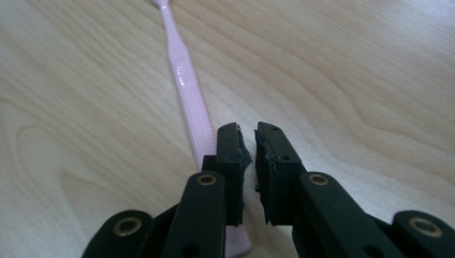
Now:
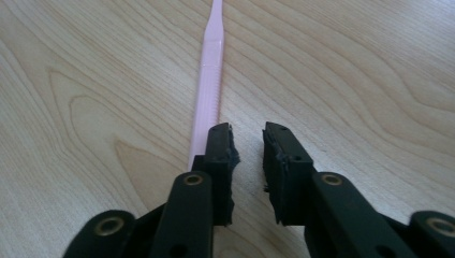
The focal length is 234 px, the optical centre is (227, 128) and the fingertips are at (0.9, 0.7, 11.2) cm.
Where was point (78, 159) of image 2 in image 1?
[23, 194]
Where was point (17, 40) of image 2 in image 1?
out of view
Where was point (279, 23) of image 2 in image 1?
[232, 45]
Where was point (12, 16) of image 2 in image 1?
out of view
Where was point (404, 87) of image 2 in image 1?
[353, 109]
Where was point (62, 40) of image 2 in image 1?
[14, 67]
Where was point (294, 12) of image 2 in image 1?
[248, 33]
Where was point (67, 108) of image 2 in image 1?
[14, 139]
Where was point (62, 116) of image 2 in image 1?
[9, 148]
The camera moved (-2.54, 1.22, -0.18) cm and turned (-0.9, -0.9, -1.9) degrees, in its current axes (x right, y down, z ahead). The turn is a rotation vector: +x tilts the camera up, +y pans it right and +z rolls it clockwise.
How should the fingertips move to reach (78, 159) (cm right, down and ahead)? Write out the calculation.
In image 1: (23, 194)
Lens distortion: small
With the camera's turn undone = (23, 194) rotated by (0.9, 0.9, 1.9) degrees = (28, 183)
Disparity in x = 28 − 78 = -50 px
Pixels from centre = 28 − 227 = -199 px
Depth = (focal length × move right − pixels from centre × move ahead) ÷ disparity = (234 × (-2.54) − (-199) × (-0.18)) ÷ (-50) = (-594.36 − 35.82) ÷ (-50) = -630.18 ÷ (-50) = 12.6 cm
Right of the camera = (x − centre x) × depth ÷ focal length = (78 − 227) × 12.6 ÷ 234 = -8.0 cm
Down from the camera = (y − centre y) × depth ÷ focal length = (159 − 128) × 12.6 ÷ 234 = 1.7 cm
Offset = (right, down, depth) − fingertips = (-8.0, 1.7, 12.6) − (0.9, 0.7, 11.2) = (-8.9, 1.0, 1.4) cm
If I closed now, would that point be between the fingertips? no
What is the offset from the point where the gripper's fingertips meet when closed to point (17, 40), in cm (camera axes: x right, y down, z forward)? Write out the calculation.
In image 1: out of view, so can't triangulate
Estimated depth ≈ 15.9 cm
Right of the camera = (x − centre x) × depth ÷ focal length = (17 − 227) × 15.9 ÷ 234 = -14.3 cm
Down from the camera = (y − centre y) × depth ÷ focal length = (40 − 128) × 15.9 ÷ 234 = -6.0 cm
Offset = (right, down, depth) − fingertips = (-14.3, -6.0, 15.9) − (0.9, 0.7, 11.2) = (-15.2, -6.7, 4.7) cm
If I closed now, would that point be between the fingertips? no
